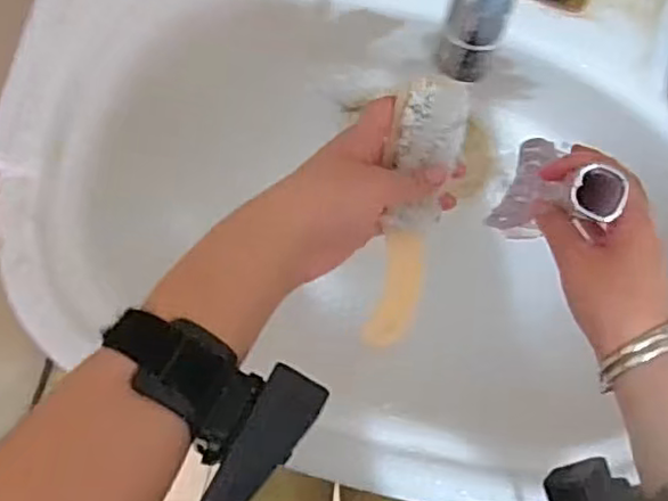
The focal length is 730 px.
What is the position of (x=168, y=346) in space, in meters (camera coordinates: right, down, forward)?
(-0.070, 0.040, 0.331)

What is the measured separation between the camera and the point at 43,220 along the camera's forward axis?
0.513 meters

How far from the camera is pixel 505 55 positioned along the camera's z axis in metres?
0.516

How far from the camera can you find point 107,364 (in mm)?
329

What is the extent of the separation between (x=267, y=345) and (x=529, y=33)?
0.295 m

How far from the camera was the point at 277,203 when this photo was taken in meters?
0.374

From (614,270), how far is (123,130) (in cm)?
34.3

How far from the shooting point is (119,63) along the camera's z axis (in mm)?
514

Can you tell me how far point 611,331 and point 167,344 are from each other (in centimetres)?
22.3

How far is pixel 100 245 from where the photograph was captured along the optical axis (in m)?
0.524

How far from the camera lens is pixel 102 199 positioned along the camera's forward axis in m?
0.523

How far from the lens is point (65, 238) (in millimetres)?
516

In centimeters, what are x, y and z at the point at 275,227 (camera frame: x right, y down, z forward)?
(-2.7, -1.3, 36.8)

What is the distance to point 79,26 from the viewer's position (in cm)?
50.3

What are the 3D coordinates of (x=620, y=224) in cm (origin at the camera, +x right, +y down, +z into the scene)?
(16.2, -1.5, 39.3)

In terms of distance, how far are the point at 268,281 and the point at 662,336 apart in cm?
20.6

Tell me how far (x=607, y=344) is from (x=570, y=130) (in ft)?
0.993

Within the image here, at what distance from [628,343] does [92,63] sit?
0.390 m
